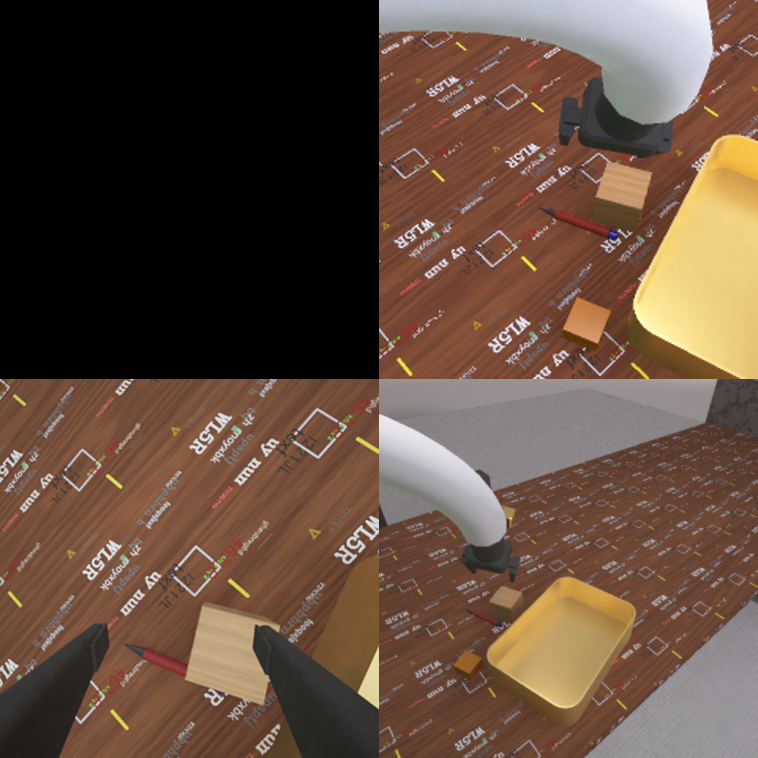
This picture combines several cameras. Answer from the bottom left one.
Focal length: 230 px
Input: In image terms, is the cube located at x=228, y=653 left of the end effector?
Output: no
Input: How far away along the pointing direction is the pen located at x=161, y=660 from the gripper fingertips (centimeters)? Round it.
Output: Around 6 cm to go.
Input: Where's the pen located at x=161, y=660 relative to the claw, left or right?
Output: My answer: left.
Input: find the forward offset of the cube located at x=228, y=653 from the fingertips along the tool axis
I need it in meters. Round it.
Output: Something like 0.03 m.
